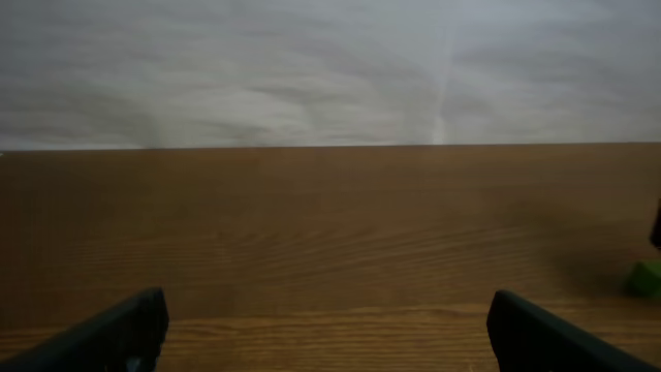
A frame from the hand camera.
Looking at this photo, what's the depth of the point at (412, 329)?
approx. 29.5 centimeters
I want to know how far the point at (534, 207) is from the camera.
approx. 47.1 centimeters
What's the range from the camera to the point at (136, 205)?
approx. 46.5 centimeters
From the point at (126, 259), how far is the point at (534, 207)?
approx. 53.1 centimeters
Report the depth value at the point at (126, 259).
approx. 37.0 centimeters
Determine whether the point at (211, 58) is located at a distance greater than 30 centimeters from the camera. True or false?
true
